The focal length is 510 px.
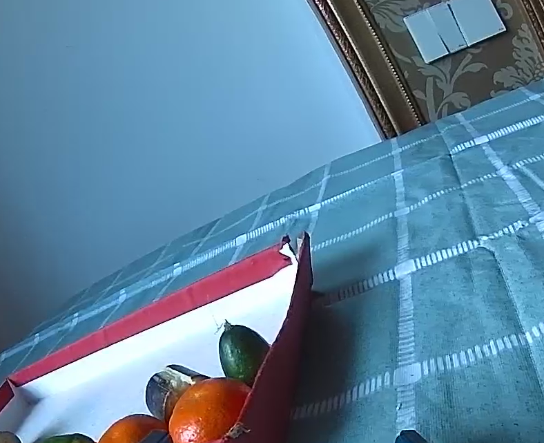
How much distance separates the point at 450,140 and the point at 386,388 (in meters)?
0.374

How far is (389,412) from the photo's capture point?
19.6cm

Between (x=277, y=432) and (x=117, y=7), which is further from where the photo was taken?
(x=117, y=7)

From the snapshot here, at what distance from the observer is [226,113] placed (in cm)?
93.6

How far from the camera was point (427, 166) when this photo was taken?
47.7 cm

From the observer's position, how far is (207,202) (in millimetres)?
971

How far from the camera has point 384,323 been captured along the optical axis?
26.3cm

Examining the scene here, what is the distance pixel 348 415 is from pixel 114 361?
0.840 ft

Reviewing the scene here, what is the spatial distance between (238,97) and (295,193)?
36.0cm

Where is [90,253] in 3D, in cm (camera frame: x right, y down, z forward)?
(-36.3, 5.6, 99.0)

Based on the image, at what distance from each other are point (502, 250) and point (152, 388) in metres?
0.206

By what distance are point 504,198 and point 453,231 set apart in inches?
1.94

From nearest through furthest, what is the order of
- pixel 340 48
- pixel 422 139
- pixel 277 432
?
1. pixel 277 432
2. pixel 422 139
3. pixel 340 48

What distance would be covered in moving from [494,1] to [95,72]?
73.9 centimetres

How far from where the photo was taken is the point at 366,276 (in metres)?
0.328

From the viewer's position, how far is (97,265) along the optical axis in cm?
99.6

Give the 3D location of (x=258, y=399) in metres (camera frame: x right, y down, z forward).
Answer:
(-0.006, 0.073, 0.204)

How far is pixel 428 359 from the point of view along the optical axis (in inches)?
8.50

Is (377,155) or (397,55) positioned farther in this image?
(397,55)

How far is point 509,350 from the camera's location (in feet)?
0.631

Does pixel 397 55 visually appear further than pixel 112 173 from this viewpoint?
No

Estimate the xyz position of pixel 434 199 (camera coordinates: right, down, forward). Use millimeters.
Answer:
(127, -20, 395)

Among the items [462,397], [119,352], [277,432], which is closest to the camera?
[462,397]
